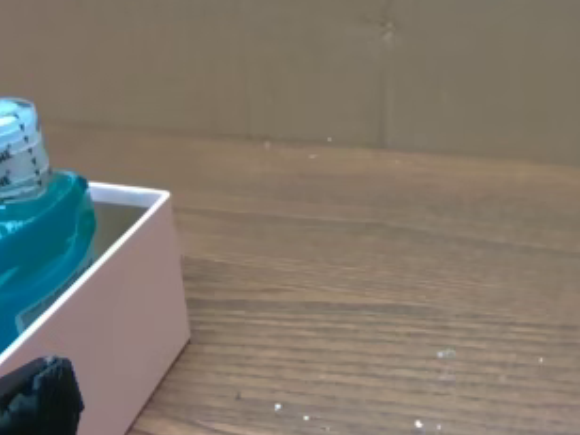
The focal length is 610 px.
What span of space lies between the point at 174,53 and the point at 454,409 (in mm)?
468

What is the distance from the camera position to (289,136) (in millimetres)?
654

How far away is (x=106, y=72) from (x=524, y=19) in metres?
0.44

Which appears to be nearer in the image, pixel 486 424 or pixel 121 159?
pixel 486 424

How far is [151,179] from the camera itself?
1.954 feet

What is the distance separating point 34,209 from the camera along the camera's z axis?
26.5cm

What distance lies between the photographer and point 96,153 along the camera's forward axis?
662mm

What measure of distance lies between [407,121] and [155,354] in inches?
14.23

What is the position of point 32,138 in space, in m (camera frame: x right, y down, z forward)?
(-0.101, -0.032, 0.252)

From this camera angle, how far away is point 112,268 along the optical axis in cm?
29.4

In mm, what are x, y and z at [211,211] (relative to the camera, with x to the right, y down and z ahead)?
(-65, -6, 537)

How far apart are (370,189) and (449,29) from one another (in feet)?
0.55

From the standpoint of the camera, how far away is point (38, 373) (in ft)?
0.30

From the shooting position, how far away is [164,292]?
0.35 metres

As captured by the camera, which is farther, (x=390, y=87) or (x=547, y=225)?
(x=390, y=87)

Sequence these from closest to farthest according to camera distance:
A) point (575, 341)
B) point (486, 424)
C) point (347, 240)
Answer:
point (486, 424)
point (575, 341)
point (347, 240)

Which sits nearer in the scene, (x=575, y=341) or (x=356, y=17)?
(x=575, y=341)

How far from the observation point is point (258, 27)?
0.60 metres

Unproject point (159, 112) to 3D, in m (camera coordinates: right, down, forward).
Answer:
(-0.142, -0.118, 0.687)

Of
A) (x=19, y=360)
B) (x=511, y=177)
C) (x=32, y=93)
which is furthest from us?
(x=32, y=93)

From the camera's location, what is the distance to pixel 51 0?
2.153ft

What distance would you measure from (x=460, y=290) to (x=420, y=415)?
0.12 metres

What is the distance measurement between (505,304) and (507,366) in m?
0.06
